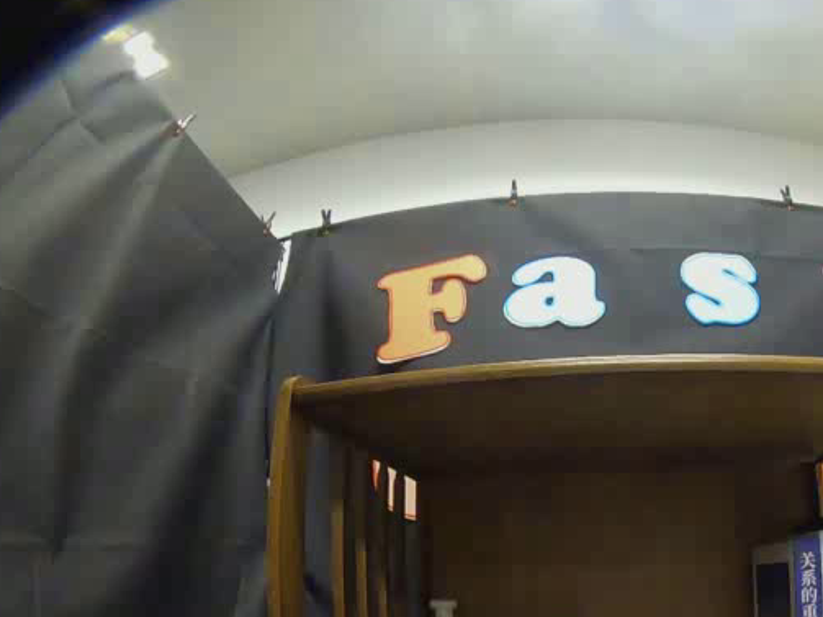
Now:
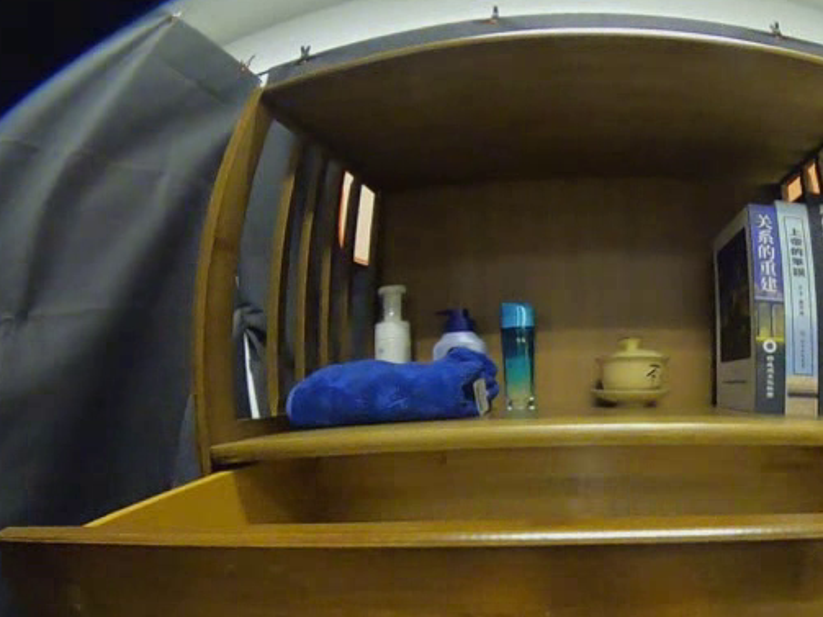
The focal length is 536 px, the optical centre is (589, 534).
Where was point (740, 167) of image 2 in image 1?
[778, 453]
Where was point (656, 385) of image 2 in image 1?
out of view
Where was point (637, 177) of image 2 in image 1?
[674, 466]
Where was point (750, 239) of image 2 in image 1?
[793, 577]
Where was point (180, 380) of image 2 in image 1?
[222, 614]
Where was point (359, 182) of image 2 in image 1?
[401, 475]
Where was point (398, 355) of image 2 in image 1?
out of view
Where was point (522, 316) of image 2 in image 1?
out of view
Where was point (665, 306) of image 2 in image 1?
[705, 608]
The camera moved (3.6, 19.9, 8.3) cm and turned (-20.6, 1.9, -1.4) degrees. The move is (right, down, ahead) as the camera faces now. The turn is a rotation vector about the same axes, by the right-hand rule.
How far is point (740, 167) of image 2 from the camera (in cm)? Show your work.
In image 1: (778, 453)
Lens distortion: too large to triangulate
Depth: about 51.2 cm
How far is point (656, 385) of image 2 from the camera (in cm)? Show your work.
In image 1: out of view, so can't triangulate
Depth: about 58.1 cm
